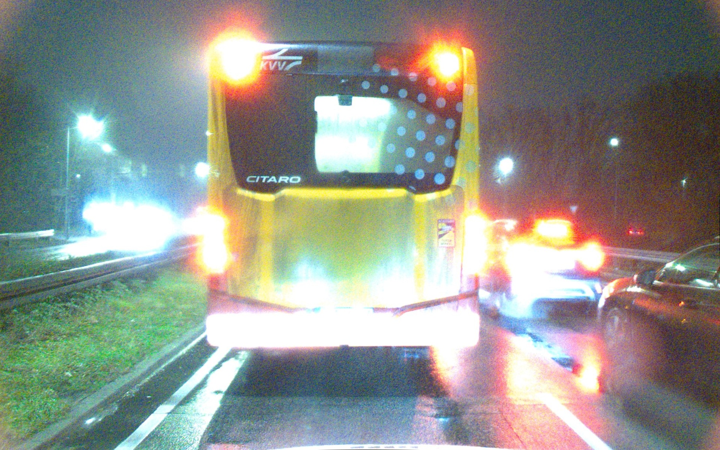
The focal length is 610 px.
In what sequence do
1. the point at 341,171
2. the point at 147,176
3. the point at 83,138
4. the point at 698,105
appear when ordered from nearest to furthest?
the point at 341,171
the point at 698,105
the point at 83,138
the point at 147,176

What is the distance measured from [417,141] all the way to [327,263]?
1.30 meters

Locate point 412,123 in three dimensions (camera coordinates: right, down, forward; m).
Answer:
(0.41, -0.83, 5.37)

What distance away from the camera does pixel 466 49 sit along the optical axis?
533cm

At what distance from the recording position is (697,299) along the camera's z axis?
520 centimetres

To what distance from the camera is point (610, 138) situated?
121 feet

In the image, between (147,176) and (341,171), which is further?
(147,176)

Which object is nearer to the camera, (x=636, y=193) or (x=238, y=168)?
(x=238, y=168)

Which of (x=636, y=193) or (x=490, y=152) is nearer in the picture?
(x=490, y=152)

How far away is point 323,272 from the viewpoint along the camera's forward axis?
533 cm

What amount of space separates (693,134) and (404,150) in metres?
35.1

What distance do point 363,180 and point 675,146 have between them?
3375 cm

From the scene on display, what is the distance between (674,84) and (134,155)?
54.0 metres

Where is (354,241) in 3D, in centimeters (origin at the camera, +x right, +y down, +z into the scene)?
(-10, 17, 535)

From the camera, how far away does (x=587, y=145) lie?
125 feet

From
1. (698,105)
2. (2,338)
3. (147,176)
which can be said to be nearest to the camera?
(2,338)

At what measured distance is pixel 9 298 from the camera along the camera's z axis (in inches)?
257

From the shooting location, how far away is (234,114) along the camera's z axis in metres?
5.30

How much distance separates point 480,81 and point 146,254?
814cm

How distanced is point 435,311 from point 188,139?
2.61 meters

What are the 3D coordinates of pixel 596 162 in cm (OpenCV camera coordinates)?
(1463, -358, 3841)

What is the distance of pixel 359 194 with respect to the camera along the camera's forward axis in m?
5.36

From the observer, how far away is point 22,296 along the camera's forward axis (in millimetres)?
6828
